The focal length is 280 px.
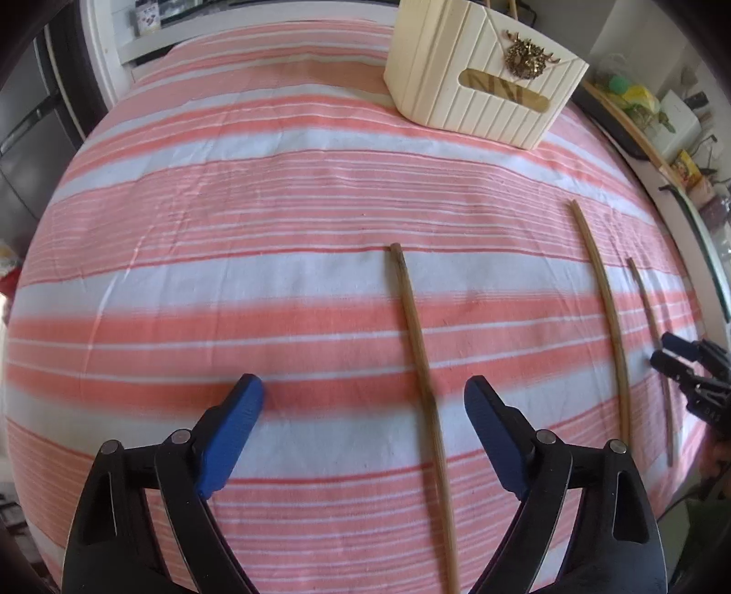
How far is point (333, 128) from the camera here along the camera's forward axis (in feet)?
0.599

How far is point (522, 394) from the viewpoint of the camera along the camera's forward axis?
0.127 metres

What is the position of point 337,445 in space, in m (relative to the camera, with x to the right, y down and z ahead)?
(-0.011, 0.060, 0.108)

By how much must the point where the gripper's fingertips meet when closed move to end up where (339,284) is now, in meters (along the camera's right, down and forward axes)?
(-0.011, -0.043, 0.005)

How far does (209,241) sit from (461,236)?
5.69 inches

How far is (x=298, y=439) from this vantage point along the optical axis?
10.6 cm

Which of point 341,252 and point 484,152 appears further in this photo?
point 484,152

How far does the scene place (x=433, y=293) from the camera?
0.142 m

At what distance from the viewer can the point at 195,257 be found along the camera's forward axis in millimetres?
130

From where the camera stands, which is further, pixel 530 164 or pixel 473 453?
pixel 530 164

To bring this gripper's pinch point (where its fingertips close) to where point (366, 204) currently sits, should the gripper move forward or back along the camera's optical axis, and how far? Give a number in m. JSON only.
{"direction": "forward", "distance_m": 0.027}

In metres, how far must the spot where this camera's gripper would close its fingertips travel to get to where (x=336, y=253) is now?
0.062

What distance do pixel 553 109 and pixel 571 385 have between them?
0.779ft

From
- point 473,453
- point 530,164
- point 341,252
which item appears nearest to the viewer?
point 473,453

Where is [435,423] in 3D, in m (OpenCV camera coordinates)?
(0.033, 0.055, 0.117)

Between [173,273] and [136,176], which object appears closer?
[173,273]

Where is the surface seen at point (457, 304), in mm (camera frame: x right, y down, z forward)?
(49, 1, 141)

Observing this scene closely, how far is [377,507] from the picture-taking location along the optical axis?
0.324ft

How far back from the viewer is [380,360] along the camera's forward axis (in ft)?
0.410

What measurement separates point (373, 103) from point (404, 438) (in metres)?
0.253

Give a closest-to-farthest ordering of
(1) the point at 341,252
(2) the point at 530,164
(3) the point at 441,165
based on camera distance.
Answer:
1. (1) the point at 341,252
2. (3) the point at 441,165
3. (2) the point at 530,164

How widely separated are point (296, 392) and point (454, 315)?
8.5 centimetres

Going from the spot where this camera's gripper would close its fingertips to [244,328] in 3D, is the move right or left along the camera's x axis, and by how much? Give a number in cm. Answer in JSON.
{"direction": "left", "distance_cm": 5.4}

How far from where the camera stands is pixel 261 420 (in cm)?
10.7

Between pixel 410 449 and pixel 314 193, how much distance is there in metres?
0.145

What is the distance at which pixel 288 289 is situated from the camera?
0.431 feet

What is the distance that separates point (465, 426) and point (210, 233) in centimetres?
16.5
